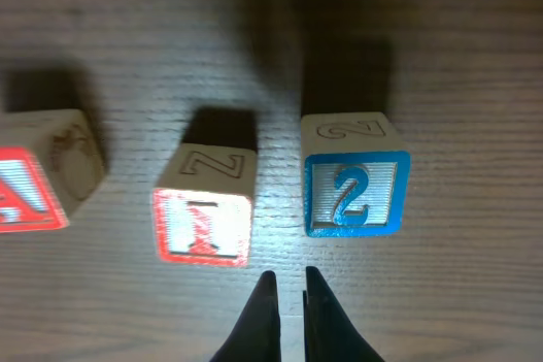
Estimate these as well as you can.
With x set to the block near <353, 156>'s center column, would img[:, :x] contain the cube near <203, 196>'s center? yes
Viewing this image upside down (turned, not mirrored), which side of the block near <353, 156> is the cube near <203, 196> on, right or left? right
